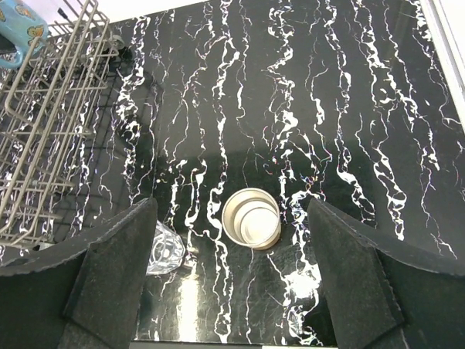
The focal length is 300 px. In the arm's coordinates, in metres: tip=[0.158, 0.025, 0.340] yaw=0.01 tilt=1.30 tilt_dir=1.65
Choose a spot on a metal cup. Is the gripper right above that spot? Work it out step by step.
Metal cup: pixel (251, 211)
Going straight down, the gripper lands at: (291, 269)
Error right in the picture ≈ -0.054 m
Error up in the picture ≈ 0.089 m
Picture right, in the arm's axes = (cos(yaw), sin(yaw)) = (cos(0.01), sin(0.01)) = (1.000, 0.010)
Picture up, in the arm's axes = (-sin(yaw), cos(yaw)) = (-0.010, 1.000)
Move = error right × picture right + error up × picture up = -0.054 × (1.000, 0.010) + 0.089 × (-0.010, 1.000) = (-0.055, 0.088) m
Target = tip + move = (0.158, 0.025) + (-0.055, 0.088) = (0.103, 0.113) m
Distance to move = √((-0.055)² + 0.088²) = 0.104 m
Lined up (within 0.02 m)? 0.104 ≥ 0.02, so no
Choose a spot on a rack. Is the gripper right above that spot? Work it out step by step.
Rack: pixel (29, 173)
Going straight down, the gripper lands at: (291, 269)
Error right in the picture ≈ -0.367 m
Error up in the picture ≈ 0.137 m
Picture right, in the arm's axes = (cos(yaw), sin(yaw)) = (cos(0.01), sin(0.01)) = (1.000, 0.010)
Picture up, in the arm's axes = (-sin(yaw), cos(yaw)) = (-0.010, 1.000)
Move = error right × picture right + error up × picture up = -0.367 × (1.000, 0.010) + 0.137 × (-0.010, 1.000) = (-0.368, 0.133) m
Target = tip + move = (0.158, 0.025) + (-0.368, 0.133) = (-0.210, 0.158) m
Distance to move = √((-0.368)² + 0.133²) = 0.391 m
Lined up (within 0.02 m)? 0.391 ≥ 0.02, so no
